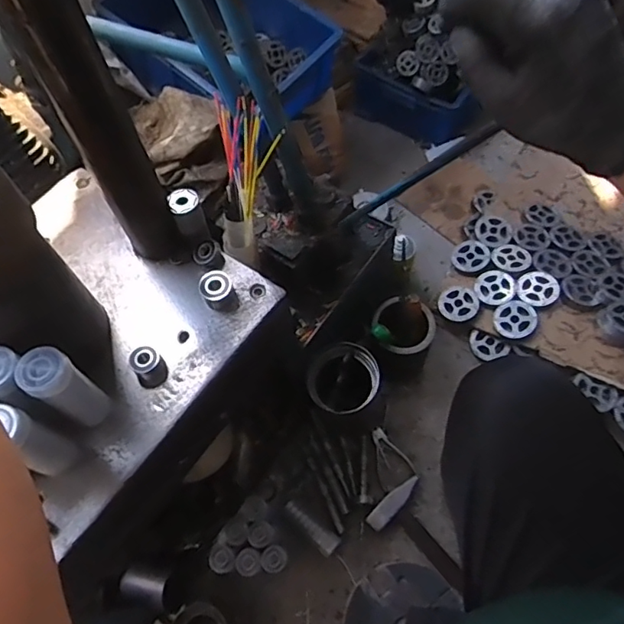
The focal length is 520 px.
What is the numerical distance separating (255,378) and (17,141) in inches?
20.50

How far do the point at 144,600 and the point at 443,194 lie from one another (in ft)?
3.398

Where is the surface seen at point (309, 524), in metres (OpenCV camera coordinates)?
(-0.005, 0.365, 0.901)

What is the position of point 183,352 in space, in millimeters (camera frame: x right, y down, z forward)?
(-150, 47, 613)

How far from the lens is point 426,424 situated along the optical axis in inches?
39.57

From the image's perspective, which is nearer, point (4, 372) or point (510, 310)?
point (4, 372)

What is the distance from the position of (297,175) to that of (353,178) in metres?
0.650

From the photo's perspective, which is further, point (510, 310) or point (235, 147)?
point (510, 310)

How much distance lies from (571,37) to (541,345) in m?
0.762

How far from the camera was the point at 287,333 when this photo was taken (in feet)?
2.422

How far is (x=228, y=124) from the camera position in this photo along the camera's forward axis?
685 millimetres

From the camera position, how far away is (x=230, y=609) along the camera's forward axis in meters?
0.851

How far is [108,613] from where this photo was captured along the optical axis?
2.666 feet

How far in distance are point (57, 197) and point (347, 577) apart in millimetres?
749

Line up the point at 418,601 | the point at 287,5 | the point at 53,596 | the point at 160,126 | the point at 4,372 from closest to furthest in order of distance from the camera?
the point at 53,596, the point at 4,372, the point at 418,601, the point at 160,126, the point at 287,5

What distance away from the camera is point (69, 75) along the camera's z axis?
45.1 centimetres

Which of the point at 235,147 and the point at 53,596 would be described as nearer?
the point at 53,596

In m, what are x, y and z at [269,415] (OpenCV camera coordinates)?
(-0.069, 0.168, 0.849)

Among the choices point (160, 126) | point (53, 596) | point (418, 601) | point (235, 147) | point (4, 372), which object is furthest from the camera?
point (160, 126)

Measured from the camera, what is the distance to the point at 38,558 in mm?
245

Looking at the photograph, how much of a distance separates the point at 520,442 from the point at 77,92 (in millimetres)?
539

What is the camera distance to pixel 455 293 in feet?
3.487

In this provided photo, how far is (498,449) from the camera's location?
0.535m
